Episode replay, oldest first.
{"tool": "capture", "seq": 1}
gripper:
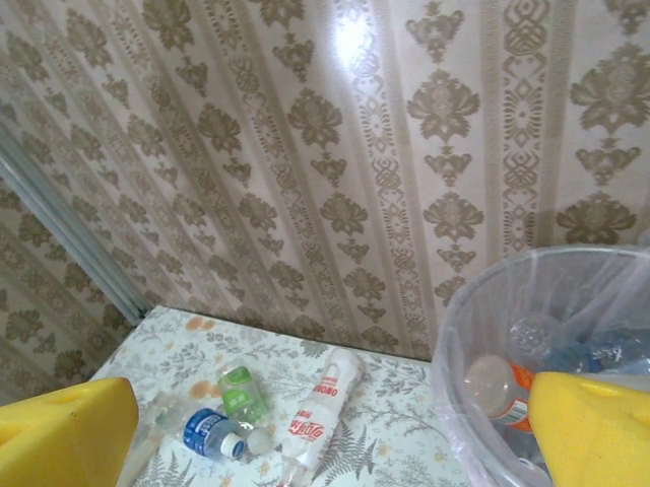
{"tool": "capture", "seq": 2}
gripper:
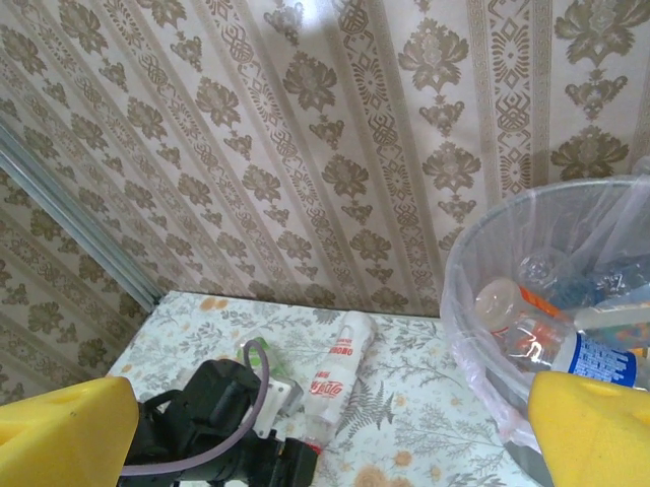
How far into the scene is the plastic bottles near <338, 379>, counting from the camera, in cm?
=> Roughly 60 cm.
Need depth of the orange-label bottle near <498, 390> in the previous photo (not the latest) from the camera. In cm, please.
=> Roughly 36 cm.
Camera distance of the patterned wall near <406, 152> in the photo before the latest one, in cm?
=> Roughly 43 cm.
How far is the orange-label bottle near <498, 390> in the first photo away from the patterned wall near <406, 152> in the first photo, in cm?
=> Roughly 25 cm.
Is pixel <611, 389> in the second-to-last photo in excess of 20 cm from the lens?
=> No.
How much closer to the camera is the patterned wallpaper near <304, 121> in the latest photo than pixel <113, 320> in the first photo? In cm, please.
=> 45 cm.
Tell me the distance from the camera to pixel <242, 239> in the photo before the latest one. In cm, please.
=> Roughly 66 cm.
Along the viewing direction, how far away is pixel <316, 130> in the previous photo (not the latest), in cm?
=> Roughly 46 cm.
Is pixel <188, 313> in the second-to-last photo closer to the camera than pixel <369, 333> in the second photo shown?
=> No.
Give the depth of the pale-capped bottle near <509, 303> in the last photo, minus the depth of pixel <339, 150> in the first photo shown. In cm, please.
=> -8 cm.
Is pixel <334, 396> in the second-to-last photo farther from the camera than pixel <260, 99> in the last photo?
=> Yes.
